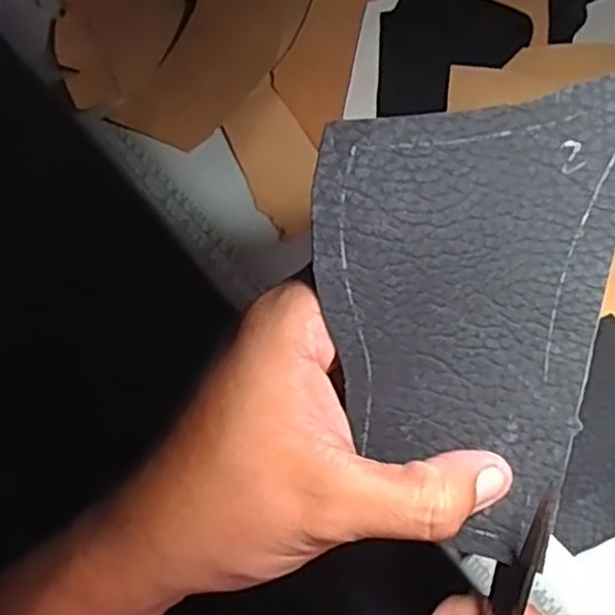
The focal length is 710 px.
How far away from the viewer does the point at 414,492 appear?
21.7cm

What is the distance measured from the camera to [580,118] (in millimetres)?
227

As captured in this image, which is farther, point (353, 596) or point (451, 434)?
point (353, 596)

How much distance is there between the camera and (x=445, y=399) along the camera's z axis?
24.5 centimetres

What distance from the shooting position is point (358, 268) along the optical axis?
22.7 cm

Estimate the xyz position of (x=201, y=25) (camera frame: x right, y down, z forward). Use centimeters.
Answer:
(-7.3, -19.5, 49.8)

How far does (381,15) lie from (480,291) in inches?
11.79

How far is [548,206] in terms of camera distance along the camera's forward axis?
23.3 centimetres

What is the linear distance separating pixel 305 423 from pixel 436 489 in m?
0.045

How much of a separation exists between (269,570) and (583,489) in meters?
0.196

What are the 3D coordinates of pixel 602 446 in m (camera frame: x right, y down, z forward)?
(0.153, 0.072, 0.360)

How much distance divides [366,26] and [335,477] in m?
0.347

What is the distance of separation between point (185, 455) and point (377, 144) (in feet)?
0.375

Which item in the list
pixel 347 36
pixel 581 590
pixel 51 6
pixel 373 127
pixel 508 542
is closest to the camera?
pixel 373 127

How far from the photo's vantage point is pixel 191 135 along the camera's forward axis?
48.0 centimetres

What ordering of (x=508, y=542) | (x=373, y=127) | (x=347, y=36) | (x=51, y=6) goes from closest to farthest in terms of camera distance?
1. (x=373, y=127)
2. (x=508, y=542)
3. (x=347, y=36)
4. (x=51, y=6)

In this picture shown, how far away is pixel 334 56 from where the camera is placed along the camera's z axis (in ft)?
1.529

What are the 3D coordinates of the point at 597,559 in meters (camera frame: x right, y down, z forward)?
(0.143, 0.124, 0.341)

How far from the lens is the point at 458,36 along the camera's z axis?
1.528ft

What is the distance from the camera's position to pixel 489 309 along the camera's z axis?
0.787 feet

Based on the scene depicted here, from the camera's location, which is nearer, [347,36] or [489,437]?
[489,437]

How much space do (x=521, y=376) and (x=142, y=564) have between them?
0.139 meters

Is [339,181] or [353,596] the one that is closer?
[339,181]
